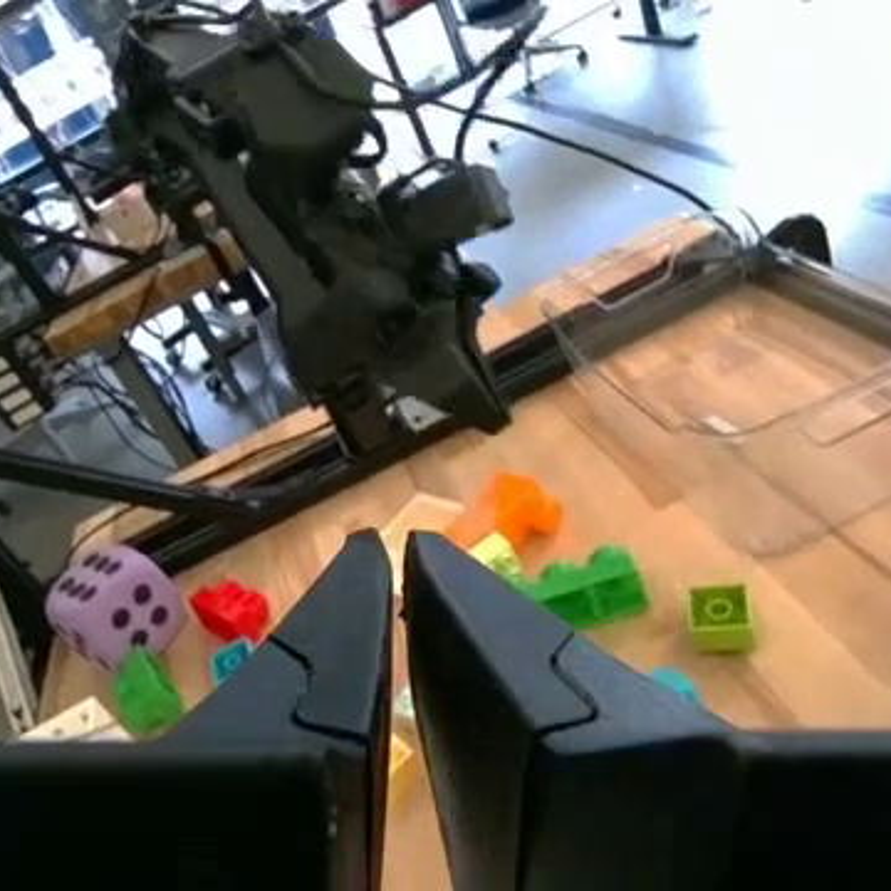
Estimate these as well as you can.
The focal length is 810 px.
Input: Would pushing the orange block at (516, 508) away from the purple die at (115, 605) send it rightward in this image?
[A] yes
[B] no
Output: A
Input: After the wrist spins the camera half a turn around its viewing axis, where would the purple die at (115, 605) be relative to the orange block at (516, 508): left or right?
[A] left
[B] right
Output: B
